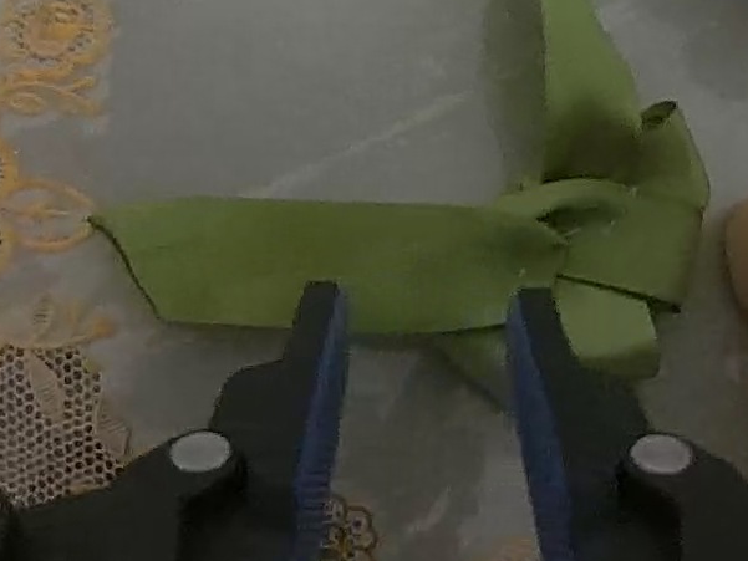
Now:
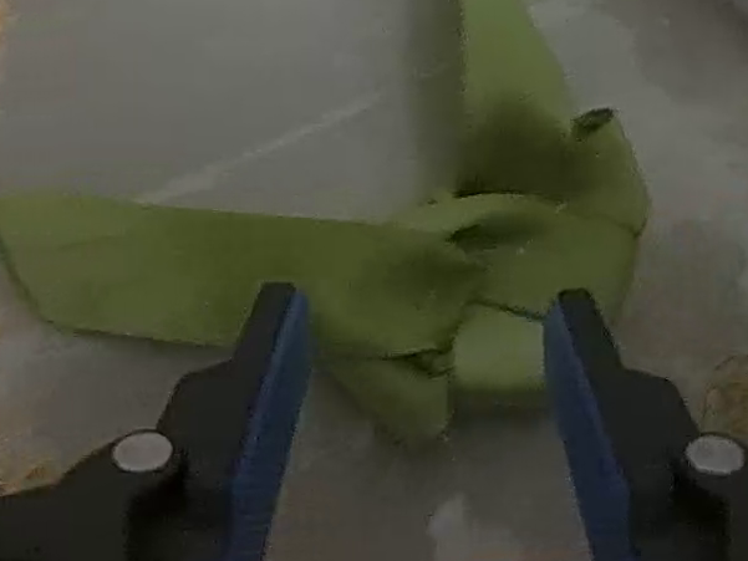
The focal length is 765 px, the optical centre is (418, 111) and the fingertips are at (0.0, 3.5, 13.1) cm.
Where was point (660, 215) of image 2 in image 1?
[719, 197]
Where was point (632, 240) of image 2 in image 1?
[696, 219]
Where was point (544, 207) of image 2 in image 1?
[619, 190]
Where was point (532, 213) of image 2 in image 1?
[609, 196]
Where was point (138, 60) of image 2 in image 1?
[240, 66]
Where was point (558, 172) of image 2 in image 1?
[630, 158]
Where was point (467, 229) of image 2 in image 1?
[552, 212]
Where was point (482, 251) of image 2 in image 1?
[567, 232]
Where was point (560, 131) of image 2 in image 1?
[630, 122]
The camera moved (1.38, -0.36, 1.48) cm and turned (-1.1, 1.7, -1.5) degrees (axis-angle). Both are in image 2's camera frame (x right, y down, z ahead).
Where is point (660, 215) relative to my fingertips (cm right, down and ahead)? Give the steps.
In image 1: (719, 197)
Lens distortion: too large to triangulate
Estimated depth: about 16.8 cm
Right of the camera: about 5.5 cm
Down from the camera: about 2.4 cm
Offset = (right, down, depth) - fingertips = (5.5, 2.4, 16.8) - (0.0, 3.5, 13.1) = (5.5, -1.1, 3.7) cm
Would closing now pinch that exact spot? no
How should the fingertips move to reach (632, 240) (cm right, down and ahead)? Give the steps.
In image 1: (696, 219)
Lens distortion: too large to triangulate
Estimated depth: about 15.6 cm
Right of the camera: about 4.5 cm
Down from the camera: about 2.7 cm
Offset = (right, down, depth) - fingertips = (4.5, 2.7, 15.6) - (0.0, 3.5, 13.1) = (4.5, -0.8, 2.5) cm
Would closing now pinch that exact spot? no
